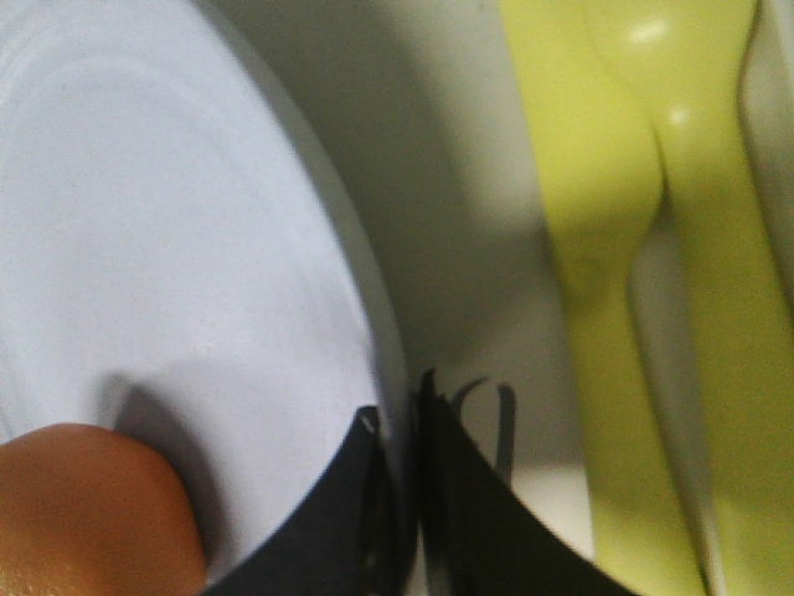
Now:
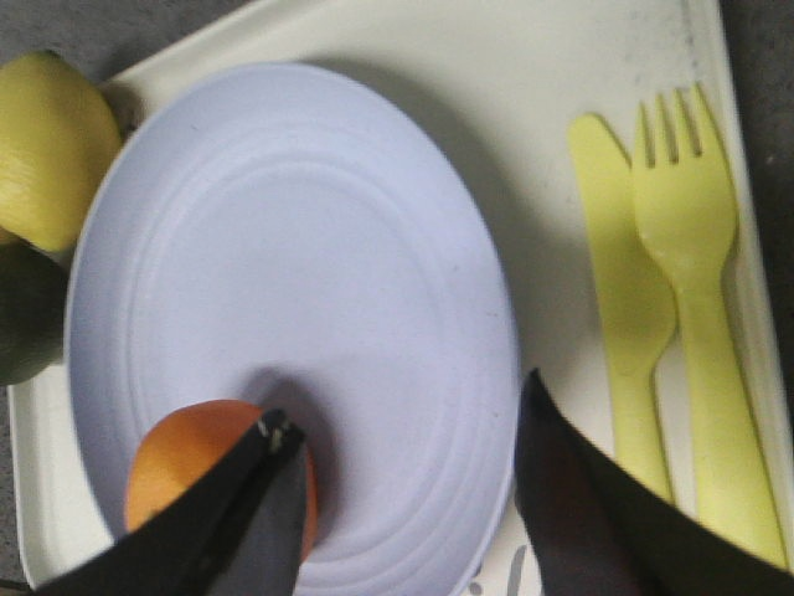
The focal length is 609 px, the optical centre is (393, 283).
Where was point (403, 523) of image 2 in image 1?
hidden
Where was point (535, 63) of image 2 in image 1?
out of view
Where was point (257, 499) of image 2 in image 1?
on the gripper
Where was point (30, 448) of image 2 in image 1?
out of view
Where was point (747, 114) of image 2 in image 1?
out of view
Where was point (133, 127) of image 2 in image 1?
out of view
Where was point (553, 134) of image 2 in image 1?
out of view
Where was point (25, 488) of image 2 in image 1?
out of view
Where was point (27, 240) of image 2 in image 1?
out of view
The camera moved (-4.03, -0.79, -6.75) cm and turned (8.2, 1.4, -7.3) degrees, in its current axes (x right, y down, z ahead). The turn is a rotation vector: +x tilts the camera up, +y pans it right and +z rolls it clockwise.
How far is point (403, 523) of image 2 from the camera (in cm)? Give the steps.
Match in image 1: hidden, so can't triangulate
Depth by eye ~ 22.6 cm
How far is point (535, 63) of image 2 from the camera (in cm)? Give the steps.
Match in image 1: out of view, so can't triangulate
Depth by eye ~ 20.2 cm
